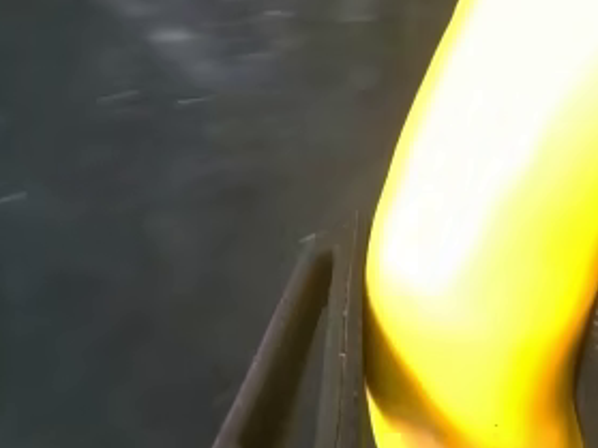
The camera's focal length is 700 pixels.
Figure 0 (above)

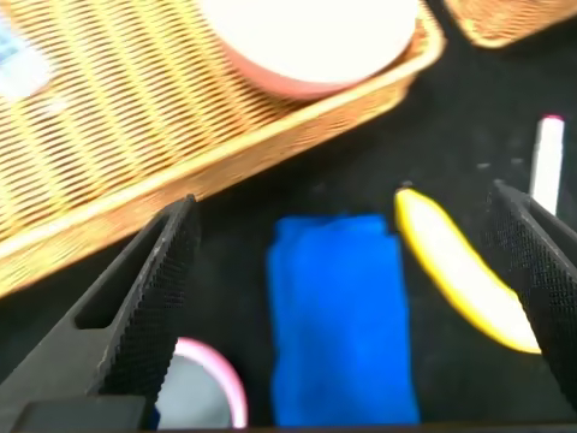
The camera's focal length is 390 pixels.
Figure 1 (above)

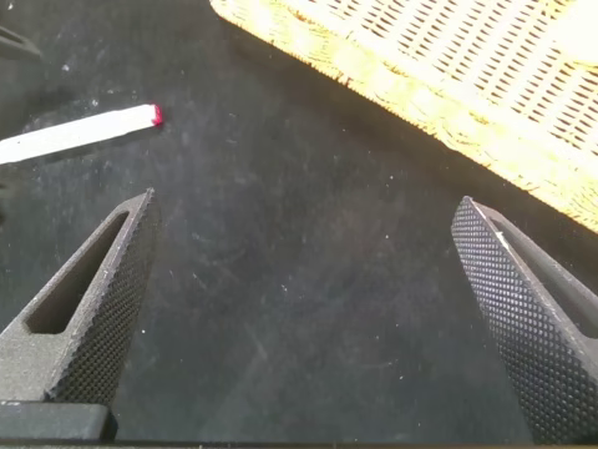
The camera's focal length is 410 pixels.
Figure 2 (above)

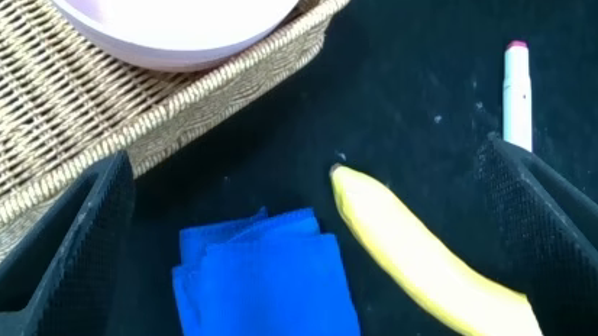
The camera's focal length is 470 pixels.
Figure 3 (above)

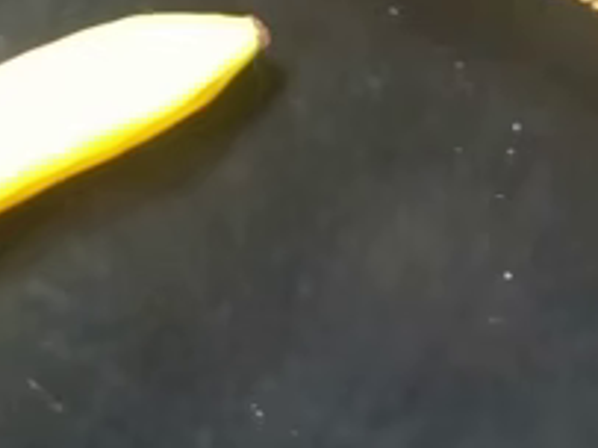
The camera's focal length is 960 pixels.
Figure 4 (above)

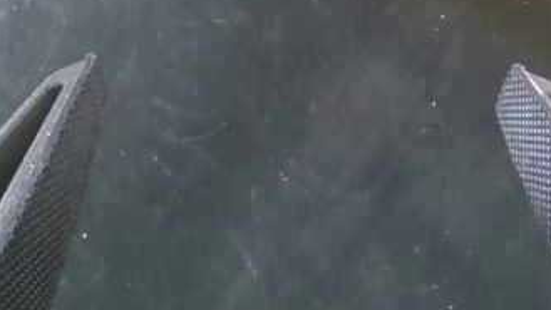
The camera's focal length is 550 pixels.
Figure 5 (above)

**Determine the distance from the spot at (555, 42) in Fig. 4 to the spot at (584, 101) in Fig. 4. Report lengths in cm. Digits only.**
1.8

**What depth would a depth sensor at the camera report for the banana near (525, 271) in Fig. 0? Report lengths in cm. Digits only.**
9.5

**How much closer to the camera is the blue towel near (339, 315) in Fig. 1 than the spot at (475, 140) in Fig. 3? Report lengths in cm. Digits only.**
8.2

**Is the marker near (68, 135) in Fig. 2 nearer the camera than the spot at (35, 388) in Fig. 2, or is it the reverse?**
spot at (35, 388) in Fig. 2

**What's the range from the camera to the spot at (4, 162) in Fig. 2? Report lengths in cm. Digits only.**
29.9

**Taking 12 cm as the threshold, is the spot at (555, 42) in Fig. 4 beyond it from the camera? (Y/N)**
Y

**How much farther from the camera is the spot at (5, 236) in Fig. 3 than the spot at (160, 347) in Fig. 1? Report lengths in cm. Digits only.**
11.3

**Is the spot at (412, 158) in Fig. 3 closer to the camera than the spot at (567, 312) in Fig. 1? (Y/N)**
N

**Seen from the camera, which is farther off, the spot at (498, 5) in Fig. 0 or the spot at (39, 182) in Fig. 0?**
spot at (39, 182) in Fig. 0

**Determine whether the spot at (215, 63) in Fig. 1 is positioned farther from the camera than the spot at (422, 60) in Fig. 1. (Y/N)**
Y

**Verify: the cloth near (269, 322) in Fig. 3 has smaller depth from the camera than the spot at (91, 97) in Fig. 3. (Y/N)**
Y

